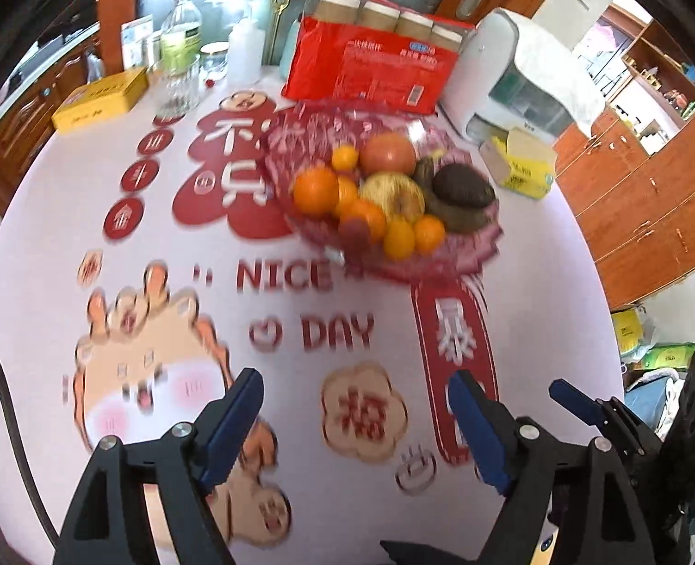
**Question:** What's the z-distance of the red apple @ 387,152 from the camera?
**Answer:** The depth of the red apple @ 387,152 is 12 in.

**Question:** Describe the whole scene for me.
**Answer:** A table with a printed cartoon cover holds a reddish bowl of mixed fruit, with a red package, a white appliance, yellow boxes and some glassware around its far side. Dark gripper parts with blue pads reach in from the bottom of the view. Wooden cabinets are visible in the background on both sides.

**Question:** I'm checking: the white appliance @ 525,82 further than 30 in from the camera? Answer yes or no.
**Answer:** No

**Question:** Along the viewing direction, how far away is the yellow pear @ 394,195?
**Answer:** In this image, the depth of the yellow pear @ 394,195 is roughly 11 in.

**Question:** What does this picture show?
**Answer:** A gripper's view of a table with a cartoon-print cover, a bowl of fruit and household items along the far edge.

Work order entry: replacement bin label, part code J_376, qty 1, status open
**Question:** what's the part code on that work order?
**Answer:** J_376

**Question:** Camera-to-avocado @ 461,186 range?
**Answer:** The distance from the camera to the avocado @ 461,186 is 11 in.

